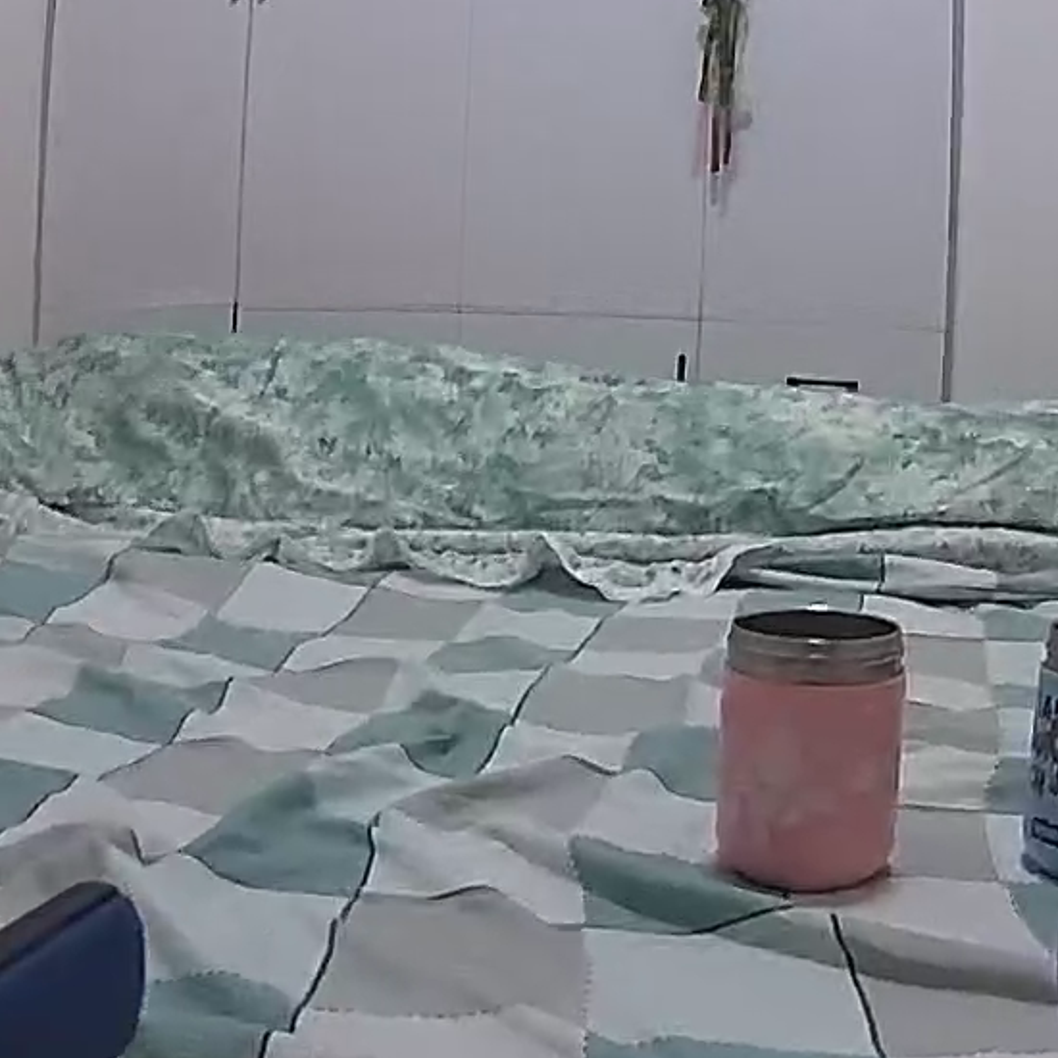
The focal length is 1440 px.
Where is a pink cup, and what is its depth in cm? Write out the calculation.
Pixel: (820, 683)
Edge pixels: (721, 748), (901, 757)
Size in the image = √((901 − 721)² + (757 − 748)²) = 180 px
Real size ≈ 7.9 cm
Distance = focal length × real size / size in the image = 1440 × 7.9 / 180 = 63.2 cm
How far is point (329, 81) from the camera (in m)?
2.511
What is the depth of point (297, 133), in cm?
253.3
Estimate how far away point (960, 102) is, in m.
2.370
